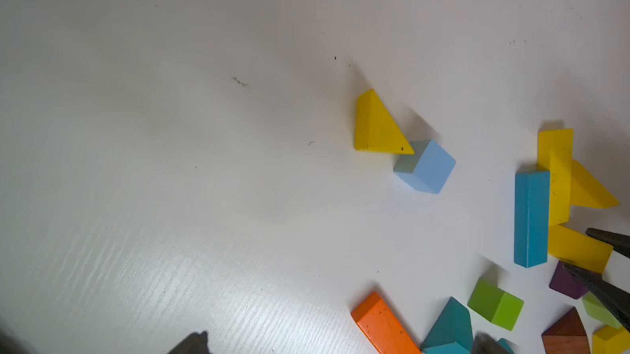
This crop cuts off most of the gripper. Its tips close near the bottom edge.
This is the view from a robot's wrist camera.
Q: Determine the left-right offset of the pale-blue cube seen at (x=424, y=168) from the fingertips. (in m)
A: right by 0.064 metres
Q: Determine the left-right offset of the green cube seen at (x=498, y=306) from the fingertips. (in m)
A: right by 0.145 metres
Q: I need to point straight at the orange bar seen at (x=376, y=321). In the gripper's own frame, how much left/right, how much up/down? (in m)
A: right by 0.031 metres and down by 0.101 metres
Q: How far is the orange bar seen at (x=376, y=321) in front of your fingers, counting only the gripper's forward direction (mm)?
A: 93 millimetres
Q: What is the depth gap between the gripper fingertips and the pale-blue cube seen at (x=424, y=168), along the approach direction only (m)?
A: 0.126 metres
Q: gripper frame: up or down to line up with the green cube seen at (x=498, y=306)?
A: down
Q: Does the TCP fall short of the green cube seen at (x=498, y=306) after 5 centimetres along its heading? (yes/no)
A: yes
